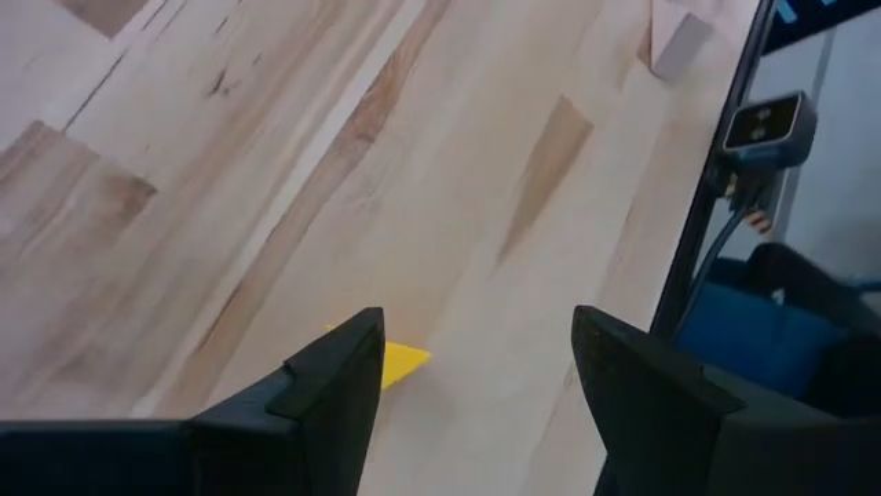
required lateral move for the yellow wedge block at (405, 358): left
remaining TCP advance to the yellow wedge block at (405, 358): 58mm
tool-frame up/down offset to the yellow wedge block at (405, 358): 47mm down
